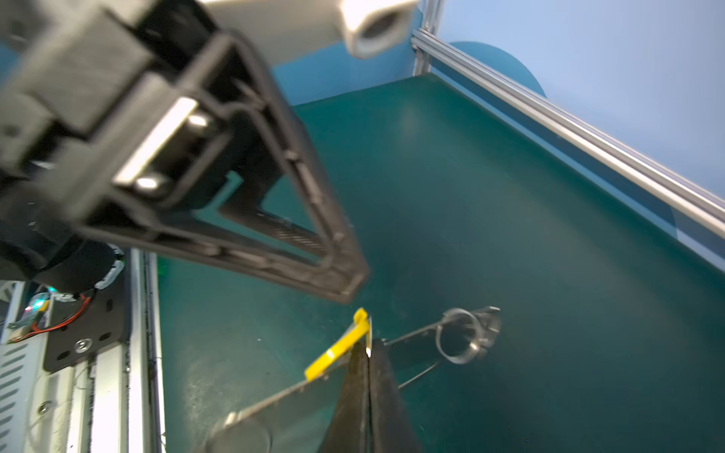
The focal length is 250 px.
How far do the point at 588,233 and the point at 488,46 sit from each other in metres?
0.435

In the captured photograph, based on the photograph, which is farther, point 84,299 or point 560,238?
point 560,238

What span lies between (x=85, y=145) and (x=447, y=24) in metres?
0.795

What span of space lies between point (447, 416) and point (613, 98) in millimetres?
537

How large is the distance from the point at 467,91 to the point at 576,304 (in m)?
0.523

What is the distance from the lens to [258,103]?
0.071 m

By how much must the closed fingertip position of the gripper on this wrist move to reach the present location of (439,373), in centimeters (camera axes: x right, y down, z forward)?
(8.2, 12.1, 18.4)

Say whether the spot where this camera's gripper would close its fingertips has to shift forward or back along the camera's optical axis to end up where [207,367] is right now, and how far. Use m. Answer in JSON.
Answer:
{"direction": "forward", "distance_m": 0.177}

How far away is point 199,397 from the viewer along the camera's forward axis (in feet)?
0.838

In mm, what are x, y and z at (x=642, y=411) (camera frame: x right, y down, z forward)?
(288, 201, 265)

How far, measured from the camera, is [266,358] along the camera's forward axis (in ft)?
0.914

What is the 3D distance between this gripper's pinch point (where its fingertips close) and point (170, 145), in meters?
0.086

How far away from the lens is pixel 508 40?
0.549 meters

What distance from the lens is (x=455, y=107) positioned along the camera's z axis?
63.2 centimetres

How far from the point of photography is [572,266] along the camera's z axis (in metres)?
0.368

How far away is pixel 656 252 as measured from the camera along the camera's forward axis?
39.0cm

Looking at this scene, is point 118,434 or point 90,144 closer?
point 90,144

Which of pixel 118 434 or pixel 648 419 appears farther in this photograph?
pixel 648 419

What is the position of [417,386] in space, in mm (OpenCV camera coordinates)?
(56, 179, 269)

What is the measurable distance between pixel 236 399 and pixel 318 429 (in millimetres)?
87

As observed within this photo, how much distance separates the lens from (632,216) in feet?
1.421

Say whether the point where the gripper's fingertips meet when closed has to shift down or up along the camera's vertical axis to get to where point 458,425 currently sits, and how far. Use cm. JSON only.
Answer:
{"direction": "down", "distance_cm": 15.3}

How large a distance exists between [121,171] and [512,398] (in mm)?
356

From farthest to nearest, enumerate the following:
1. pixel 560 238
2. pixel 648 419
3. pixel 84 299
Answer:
pixel 560 238 > pixel 84 299 > pixel 648 419

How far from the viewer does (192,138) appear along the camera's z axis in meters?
0.067

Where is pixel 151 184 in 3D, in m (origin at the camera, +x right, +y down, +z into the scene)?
(-0.053, -0.005, 0.063)

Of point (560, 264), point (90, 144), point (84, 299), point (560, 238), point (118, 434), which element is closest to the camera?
point (90, 144)
